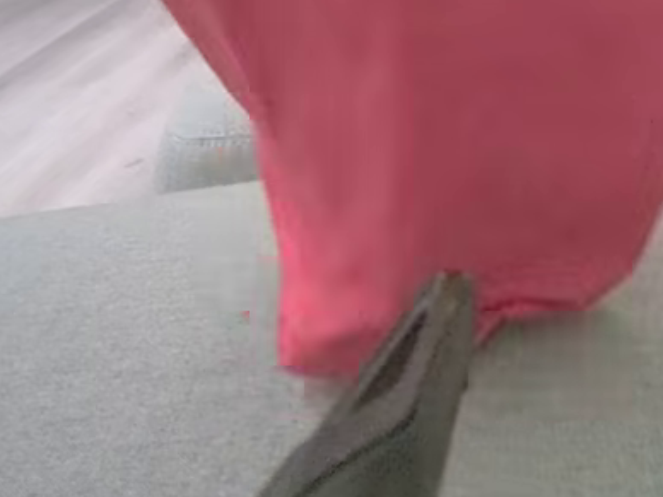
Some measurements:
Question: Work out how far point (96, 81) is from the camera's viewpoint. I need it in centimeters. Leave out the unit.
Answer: 203.5

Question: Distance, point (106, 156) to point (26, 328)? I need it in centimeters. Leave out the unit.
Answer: 130.3

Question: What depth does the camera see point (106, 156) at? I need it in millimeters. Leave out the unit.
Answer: 1623

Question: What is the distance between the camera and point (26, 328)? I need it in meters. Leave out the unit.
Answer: 0.357

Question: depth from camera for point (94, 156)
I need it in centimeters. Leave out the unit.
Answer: 163.4

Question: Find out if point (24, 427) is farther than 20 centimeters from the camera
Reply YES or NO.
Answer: YES

